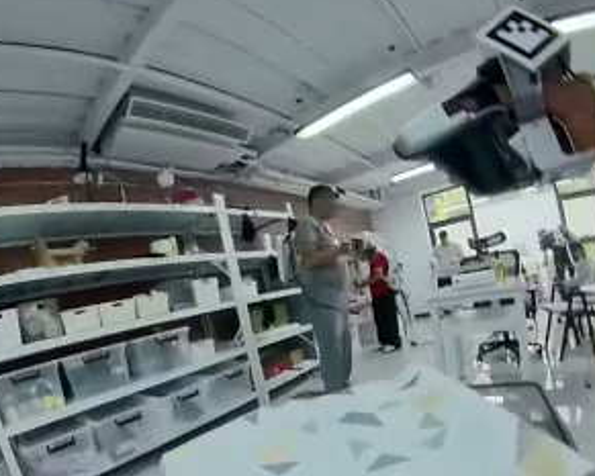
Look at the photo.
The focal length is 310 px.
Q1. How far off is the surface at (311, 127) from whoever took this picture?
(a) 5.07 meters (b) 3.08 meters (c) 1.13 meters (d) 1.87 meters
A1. b

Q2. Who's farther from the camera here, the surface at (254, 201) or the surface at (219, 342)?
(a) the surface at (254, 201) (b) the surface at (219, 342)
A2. a

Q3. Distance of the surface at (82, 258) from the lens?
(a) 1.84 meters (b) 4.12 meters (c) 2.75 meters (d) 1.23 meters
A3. a

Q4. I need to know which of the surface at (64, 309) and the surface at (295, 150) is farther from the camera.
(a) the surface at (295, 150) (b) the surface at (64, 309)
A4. a

